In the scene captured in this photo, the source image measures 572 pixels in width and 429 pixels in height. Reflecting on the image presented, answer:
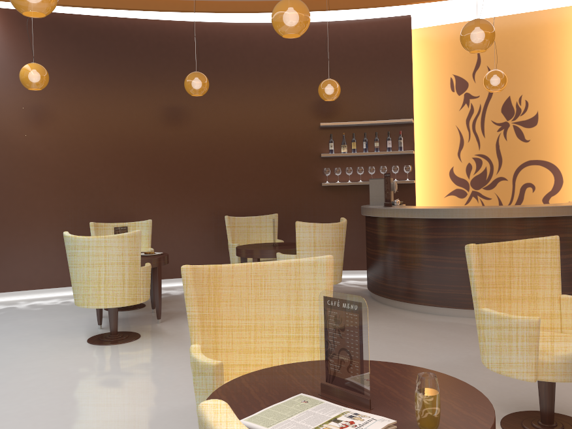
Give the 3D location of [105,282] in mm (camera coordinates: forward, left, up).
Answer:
(5018, 1564, -588)

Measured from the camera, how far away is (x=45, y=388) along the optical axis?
4.06 meters

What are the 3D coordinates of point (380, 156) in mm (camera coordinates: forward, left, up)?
(8501, -1386, 855)

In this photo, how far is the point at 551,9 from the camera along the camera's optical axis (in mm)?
8226

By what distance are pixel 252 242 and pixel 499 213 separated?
11.0 feet

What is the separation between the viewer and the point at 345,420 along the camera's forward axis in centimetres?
159

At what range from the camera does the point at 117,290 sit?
5.06 meters

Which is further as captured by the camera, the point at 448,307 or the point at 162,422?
the point at 448,307

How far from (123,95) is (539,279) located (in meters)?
6.28

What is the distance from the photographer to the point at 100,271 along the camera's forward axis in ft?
16.4

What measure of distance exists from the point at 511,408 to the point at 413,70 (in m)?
6.64

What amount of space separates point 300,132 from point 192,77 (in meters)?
2.26

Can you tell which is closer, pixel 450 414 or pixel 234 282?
pixel 450 414

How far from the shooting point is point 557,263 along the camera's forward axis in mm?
3410

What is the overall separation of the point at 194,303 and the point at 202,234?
5.94 metres

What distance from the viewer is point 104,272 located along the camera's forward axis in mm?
5005

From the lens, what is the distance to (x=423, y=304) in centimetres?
605

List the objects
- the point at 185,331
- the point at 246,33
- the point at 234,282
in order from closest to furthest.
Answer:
the point at 234,282
the point at 185,331
the point at 246,33

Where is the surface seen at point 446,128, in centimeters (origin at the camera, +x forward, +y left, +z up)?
(893, -249, 133)

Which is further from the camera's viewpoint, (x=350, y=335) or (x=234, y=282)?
(x=234, y=282)

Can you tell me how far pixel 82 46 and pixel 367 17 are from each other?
4133 mm

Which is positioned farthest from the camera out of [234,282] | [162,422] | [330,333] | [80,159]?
[80,159]

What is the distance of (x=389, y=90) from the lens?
843cm
